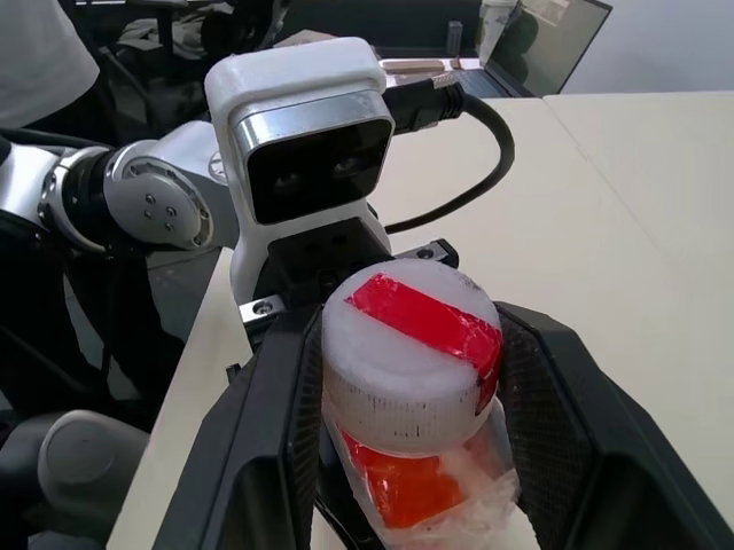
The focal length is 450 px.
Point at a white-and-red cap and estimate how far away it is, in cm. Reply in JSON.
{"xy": [411, 340], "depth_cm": 8.7}
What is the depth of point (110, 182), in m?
0.24
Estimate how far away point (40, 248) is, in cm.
27.6
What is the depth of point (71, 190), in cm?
26.0
